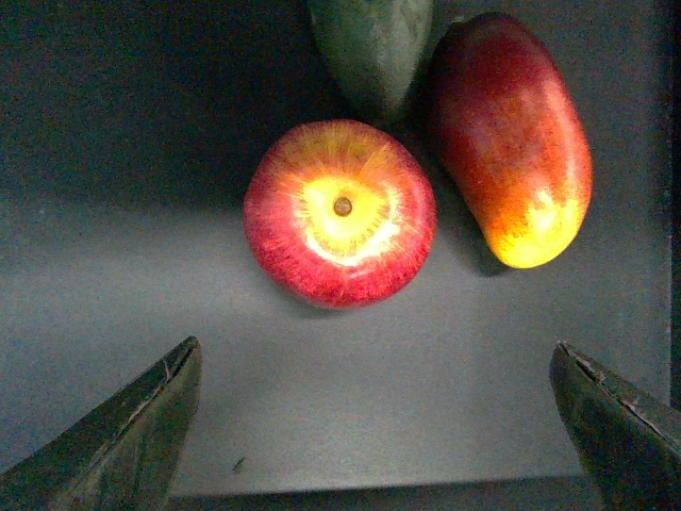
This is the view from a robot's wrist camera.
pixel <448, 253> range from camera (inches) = 9
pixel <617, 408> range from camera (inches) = 3
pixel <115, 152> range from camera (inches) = 8
